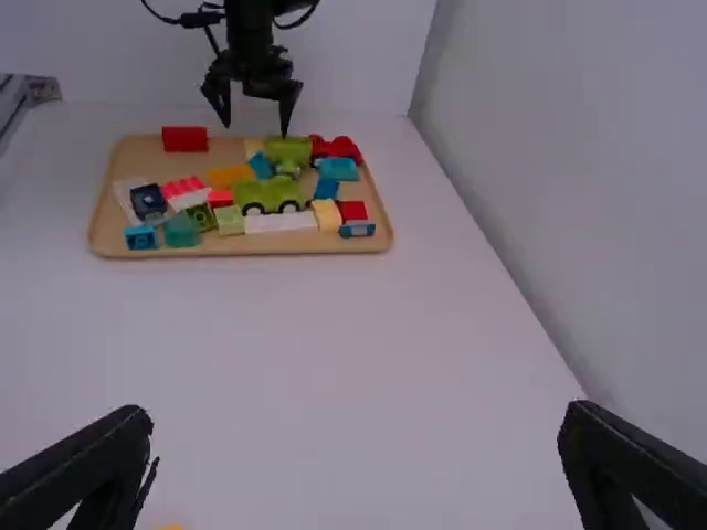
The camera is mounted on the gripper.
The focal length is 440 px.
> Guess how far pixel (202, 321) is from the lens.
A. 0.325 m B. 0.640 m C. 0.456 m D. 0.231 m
C.
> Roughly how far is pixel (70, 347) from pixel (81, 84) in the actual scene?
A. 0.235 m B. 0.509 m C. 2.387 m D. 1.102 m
B.
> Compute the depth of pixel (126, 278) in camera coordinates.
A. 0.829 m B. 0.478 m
B.
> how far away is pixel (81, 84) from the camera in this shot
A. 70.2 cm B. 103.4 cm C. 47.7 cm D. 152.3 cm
A.
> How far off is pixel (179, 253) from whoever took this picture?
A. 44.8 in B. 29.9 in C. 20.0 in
C.
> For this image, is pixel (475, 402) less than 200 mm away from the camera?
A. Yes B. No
B.
